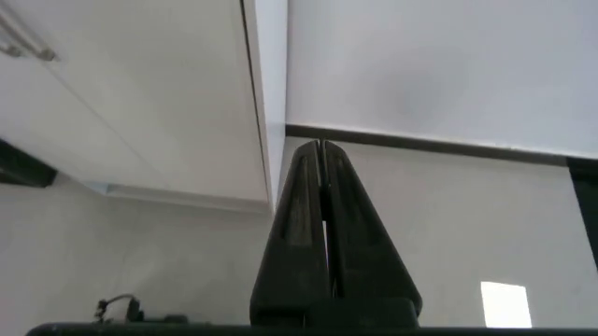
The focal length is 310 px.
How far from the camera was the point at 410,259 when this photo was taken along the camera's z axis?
2.977 ft
